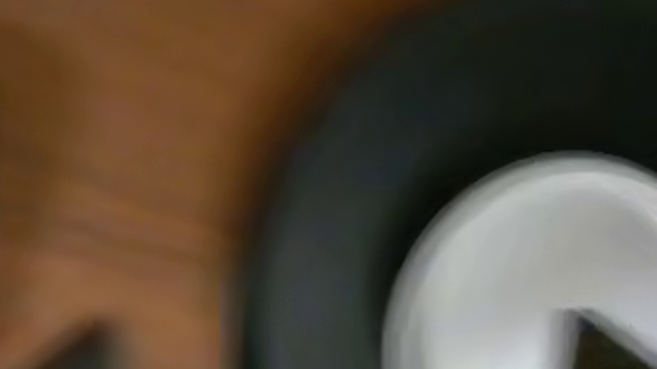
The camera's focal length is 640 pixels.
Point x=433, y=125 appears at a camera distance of 32.2 cm.
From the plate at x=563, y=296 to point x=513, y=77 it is 12.0 cm.
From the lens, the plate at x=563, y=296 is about 34.4 cm away.
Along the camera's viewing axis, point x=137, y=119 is 30.5 cm out.
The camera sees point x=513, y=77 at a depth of 32.5 cm.
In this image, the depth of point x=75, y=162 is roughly 30.4 cm.
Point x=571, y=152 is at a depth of 33.5 cm.
